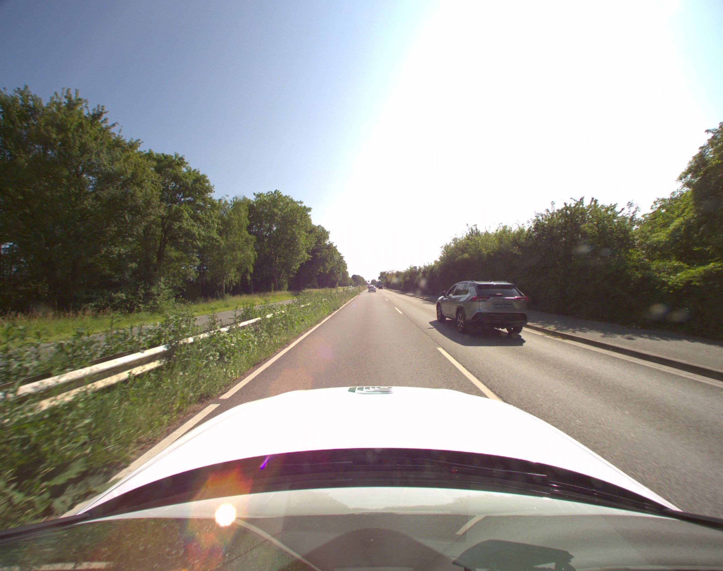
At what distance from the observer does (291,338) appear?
7.31 meters

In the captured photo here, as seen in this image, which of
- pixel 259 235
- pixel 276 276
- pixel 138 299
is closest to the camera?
pixel 138 299

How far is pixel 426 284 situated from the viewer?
133 ft

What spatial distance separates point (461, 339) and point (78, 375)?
7.37 metres

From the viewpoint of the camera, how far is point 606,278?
988cm

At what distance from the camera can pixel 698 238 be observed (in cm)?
850

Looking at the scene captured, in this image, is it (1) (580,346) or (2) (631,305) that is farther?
(2) (631,305)

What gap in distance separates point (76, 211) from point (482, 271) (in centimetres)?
2461

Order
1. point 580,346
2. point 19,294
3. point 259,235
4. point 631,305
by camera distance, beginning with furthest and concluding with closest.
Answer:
point 259,235 → point 19,294 → point 631,305 → point 580,346

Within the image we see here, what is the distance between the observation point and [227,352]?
4.77m

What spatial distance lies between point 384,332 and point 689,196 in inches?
430

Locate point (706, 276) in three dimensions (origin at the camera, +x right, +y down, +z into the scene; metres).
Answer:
(8.67, -0.19, 6.90)

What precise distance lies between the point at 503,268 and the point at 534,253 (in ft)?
10.7

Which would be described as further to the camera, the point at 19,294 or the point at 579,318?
the point at 19,294

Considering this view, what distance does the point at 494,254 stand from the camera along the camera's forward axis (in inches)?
718

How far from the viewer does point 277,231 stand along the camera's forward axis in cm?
5068

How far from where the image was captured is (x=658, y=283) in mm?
8068

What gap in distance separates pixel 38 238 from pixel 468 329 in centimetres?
2006

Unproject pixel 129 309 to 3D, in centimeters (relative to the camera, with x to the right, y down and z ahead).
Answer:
(-1559, 165, 1776)

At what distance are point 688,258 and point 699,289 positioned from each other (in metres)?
2.59

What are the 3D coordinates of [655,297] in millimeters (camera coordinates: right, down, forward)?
(8657, 407, 8109)

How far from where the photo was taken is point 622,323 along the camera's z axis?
8829 mm

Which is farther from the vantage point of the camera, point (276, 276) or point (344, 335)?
point (276, 276)
